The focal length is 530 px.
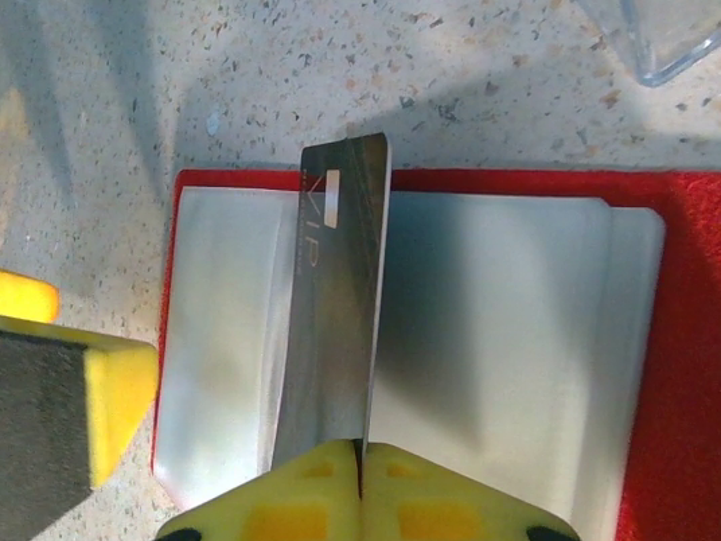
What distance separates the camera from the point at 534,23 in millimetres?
101

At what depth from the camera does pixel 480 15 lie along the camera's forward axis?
4.29 inches

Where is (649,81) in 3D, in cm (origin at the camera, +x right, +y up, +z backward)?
(4.7, 3.1, -8.7)

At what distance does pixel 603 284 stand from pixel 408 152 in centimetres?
5.2

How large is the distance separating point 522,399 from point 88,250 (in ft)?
0.703

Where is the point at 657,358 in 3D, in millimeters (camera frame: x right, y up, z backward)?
(46, -14, -82)

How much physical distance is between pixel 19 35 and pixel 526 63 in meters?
0.373

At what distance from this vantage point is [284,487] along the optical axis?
7.3 centimetres

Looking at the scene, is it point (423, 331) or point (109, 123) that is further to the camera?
point (109, 123)

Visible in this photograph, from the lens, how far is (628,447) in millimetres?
84

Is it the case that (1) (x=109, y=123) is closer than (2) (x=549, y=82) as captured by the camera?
No

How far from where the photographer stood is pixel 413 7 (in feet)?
0.397

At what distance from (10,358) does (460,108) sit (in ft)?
0.347

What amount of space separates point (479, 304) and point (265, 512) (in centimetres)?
5.4

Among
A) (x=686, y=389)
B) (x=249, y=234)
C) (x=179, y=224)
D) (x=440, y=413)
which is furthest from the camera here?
(x=179, y=224)

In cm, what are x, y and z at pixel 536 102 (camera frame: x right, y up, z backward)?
(3.3, 3.1, -9.9)

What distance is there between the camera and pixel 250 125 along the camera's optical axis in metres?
0.161

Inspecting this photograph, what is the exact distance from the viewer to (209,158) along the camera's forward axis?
176 millimetres

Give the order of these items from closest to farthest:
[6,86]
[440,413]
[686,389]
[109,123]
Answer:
[686,389] < [440,413] < [109,123] < [6,86]

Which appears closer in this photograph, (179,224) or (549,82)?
(549,82)

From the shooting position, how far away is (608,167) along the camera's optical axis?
9.0cm

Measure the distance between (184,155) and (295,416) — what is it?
0.366 ft

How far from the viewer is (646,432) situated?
8.2 cm
